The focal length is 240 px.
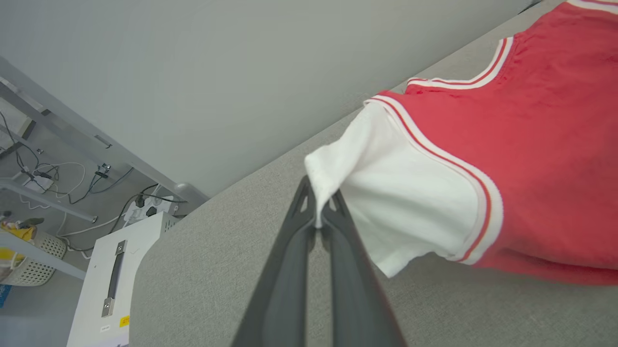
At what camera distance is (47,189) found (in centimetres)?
137.2

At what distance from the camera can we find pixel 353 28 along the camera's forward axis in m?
0.513

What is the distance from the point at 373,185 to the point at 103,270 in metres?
0.849

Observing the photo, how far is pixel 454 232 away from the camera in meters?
0.132

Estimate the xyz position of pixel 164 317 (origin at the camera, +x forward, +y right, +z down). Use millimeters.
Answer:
(309, -194, 207)

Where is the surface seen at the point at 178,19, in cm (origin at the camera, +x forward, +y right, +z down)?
(38.4, -21.6, -24.6)

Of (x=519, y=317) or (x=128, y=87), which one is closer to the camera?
(x=519, y=317)

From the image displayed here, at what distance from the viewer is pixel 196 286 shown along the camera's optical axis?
0.315 m

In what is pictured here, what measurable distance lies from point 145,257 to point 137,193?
0.840 metres

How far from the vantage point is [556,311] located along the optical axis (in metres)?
0.190

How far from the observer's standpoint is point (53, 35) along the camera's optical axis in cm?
33.3

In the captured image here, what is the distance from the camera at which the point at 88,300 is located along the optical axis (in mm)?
594

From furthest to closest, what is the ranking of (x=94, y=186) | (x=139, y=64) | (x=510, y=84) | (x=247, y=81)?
(x=94, y=186), (x=247, y=81), (x=139, y=64), (x=510, y=84)

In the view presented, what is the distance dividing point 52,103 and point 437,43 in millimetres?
872

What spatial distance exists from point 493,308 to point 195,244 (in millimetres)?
377

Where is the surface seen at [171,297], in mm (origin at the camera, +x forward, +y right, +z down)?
(322, -191, 186)

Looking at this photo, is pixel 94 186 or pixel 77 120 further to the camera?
pixel 94 186

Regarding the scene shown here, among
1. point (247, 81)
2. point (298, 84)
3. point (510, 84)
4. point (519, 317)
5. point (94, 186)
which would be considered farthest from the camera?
point (94, 186)

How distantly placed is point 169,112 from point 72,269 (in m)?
0.805

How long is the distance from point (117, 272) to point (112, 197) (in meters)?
0.675

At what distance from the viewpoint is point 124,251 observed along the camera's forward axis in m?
0.661

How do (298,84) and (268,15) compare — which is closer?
(268,15)

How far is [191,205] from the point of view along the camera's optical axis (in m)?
0.698
